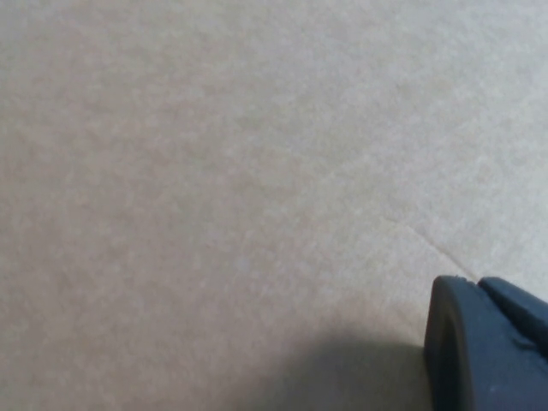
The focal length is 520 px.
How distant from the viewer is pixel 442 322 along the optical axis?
10.0cm

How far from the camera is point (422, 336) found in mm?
120

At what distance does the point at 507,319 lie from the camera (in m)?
0.10

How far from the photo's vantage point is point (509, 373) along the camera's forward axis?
0.07 m

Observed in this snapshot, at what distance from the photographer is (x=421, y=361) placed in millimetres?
118

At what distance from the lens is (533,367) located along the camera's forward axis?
7.9cm

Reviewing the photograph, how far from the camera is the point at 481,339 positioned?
86 millimetres

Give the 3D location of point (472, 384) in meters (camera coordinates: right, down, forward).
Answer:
(0.027, 0.023, 0.070)

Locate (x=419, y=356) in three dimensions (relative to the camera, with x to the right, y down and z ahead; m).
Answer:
(0.034, 0.033, 0.118)

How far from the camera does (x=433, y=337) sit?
106 mm

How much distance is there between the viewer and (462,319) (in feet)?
0.30
